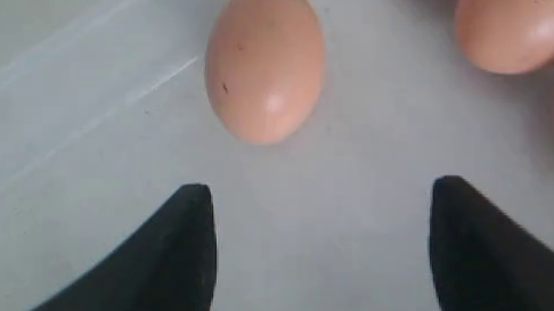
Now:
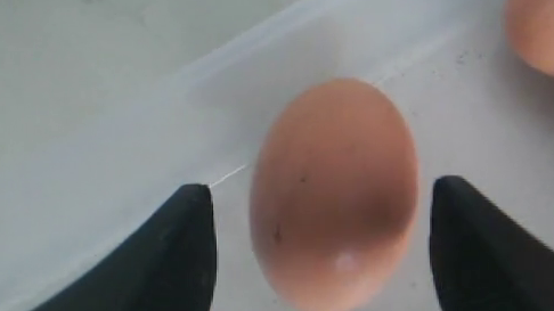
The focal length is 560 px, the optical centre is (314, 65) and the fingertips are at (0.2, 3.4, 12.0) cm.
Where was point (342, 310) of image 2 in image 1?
[274, 137]
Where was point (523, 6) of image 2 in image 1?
out of view
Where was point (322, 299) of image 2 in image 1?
[259, 129]
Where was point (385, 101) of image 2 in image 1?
out of view
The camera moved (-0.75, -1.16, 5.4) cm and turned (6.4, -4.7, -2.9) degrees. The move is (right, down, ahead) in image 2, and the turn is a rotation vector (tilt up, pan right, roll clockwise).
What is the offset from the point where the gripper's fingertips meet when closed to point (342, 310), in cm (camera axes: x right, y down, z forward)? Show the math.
Match in image 1: (274, 137)
Lens distortion: small
Corrected for the turn = (274, 137) rotated by (-6.4, 4.7, 2.9) degrees = (314, 200)
Disparity in y = 200 - 310 = -110 px
Pixels from centre = 200 - 65 = 135 px
Depth = (focal length * move down - pixels from centre * move ahead) / disparity = (560 * (-1.16) - 135 * 5.4) / (-110) = (-649.6 - 729) / (-110) = -1378.6 / (-110) = 12.5 cm
Right of the camera = (x - centre x) * depth / focal length = (342 - 314) * 12.5 / 560 = 0.6 cm
Down from the camera = (y - centre y) * depth / focal length = (310 - 65) * 12.5 / 560 = 5.5 cm
Offset = (right, down, depth) - fingertips = (0.6, 5.5, 12.5) - (0.2, 3.4, 12.0) = (0.4, 2.1, 0.5) cm
Is that point where the fingertips would close? no
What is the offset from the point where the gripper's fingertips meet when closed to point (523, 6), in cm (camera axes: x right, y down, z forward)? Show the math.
Match in image 1: out of view, so can't triangulate
Estimated depth: about 14.0 cm
Right of the camera = (x - centre x) * depth / focal length = (523 - 314) * 14.0 / 560 = 5.2 cm
Down from the camera = (y - centre y) * depth / focal length = (6 - 65) * 14.0 / 560 = -1.5 cm
Offset = (right, down, depth) - fingertips = (5.2, -1.5, 14.0) - (0.2, 3.4, 12.0) = (5.0, -4.9, 2.0) cm
Is that point where the fingertips would close? no
